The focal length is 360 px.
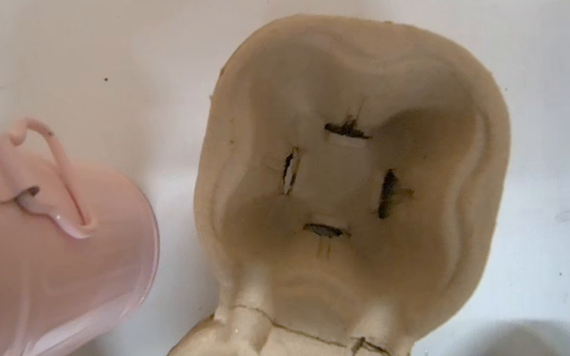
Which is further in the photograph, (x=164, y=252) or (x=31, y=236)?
(x=164, y=252)

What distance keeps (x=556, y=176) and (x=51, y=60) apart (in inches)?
11.29

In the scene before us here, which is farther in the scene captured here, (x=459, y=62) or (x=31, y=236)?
(x=459, y=62)

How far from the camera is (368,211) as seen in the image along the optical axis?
0.170 m

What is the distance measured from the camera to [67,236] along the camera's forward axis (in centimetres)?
11.5

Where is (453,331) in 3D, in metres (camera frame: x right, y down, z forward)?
(0.086, 0.075, 0.189)

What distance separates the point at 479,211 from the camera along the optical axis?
12.8 centimetres

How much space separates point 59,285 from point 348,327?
0.328ft

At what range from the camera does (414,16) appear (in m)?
0.207

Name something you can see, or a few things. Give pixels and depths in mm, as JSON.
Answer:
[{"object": "pulp cup carrier", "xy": [349, 194], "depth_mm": 171}]

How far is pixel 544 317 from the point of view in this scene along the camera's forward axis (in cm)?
18.9

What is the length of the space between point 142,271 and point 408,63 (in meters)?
0.148

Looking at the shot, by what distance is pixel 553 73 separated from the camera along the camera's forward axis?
202mm

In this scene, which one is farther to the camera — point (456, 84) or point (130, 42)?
point (130, 42)

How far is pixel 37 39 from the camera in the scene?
0.686 ft

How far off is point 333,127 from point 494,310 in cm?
12.2

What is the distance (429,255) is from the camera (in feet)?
0.453

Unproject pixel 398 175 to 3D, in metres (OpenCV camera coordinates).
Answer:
(0.049, -0.001, 0.161)
